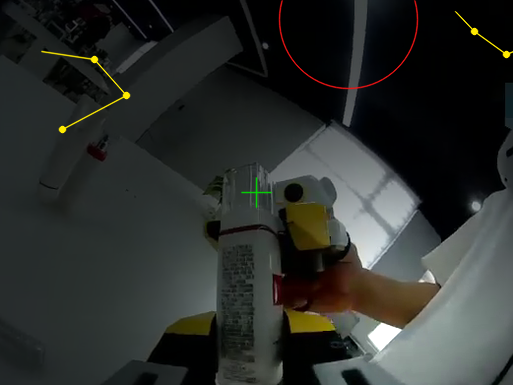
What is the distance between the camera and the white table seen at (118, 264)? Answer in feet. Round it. Around 1 foot.
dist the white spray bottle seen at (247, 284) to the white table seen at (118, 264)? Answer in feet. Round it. Approximately 1 foot.
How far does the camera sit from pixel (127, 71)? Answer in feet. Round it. It's roughly 7 feet from the lens.
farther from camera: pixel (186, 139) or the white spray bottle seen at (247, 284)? Pixel (186, 139), it's more distant.
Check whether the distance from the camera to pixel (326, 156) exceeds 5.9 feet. Yes
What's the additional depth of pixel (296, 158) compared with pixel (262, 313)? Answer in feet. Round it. Pixel (296, 158) is farther by 9 feet.
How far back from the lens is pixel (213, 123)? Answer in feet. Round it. Approximately 10 feet.
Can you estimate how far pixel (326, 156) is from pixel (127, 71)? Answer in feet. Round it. Roughly 10 feet.
